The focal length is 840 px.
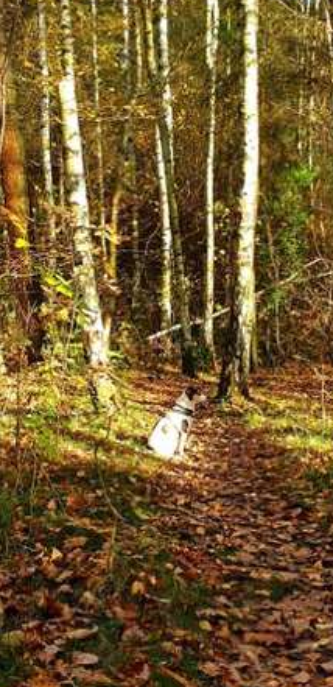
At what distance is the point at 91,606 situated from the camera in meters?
4.65

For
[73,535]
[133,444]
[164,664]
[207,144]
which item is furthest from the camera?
[207,144]

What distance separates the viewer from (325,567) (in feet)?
18.8

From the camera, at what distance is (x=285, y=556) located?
19.5ft

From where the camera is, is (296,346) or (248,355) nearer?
(248,355)

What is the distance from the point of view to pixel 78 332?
909 cm

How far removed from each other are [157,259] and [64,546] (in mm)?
13880

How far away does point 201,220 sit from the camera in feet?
60.8

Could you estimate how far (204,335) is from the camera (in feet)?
47.8

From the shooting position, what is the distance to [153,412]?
10.3m

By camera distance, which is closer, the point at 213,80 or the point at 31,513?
the point at 31,513

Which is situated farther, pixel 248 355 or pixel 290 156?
pixel 290 156

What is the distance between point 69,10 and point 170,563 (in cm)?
730

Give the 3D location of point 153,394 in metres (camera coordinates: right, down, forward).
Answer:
(-0.18, 0.71, 11.66)

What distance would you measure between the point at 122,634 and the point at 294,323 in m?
12.0

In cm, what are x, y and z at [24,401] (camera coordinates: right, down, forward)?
(-134, 54, 793)

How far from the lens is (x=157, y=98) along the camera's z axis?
43.9ft

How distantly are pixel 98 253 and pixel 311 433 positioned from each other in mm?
3015

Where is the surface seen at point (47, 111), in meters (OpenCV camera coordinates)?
(-1.84, -3.59, 12.90)

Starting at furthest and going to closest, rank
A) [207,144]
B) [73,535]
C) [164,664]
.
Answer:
[207,144] > [73,535] > [164,664]

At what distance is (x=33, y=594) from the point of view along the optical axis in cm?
472

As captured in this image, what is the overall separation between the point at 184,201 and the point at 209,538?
45.1 ft

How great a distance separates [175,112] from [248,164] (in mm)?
8438
